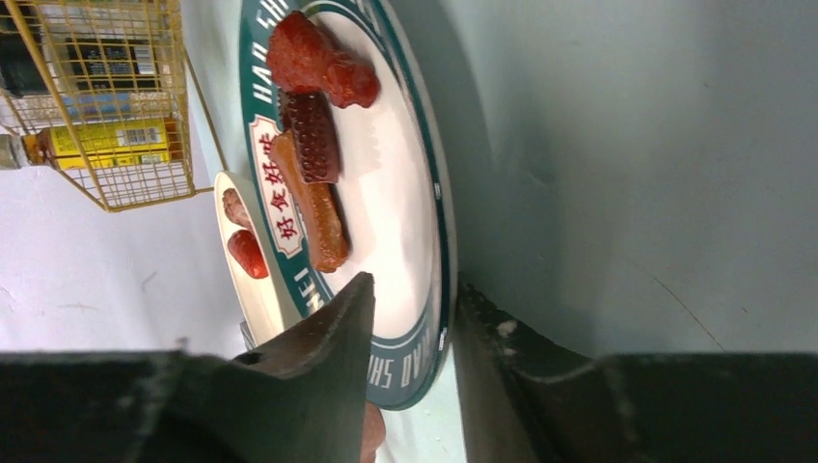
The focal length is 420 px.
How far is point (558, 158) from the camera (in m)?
0.10
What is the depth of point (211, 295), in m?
0.71
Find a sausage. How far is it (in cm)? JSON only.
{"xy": [328, 245], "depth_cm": 19.5}
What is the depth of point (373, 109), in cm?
15.0
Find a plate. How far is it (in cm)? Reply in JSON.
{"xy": [393, 183], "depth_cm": 15.6}
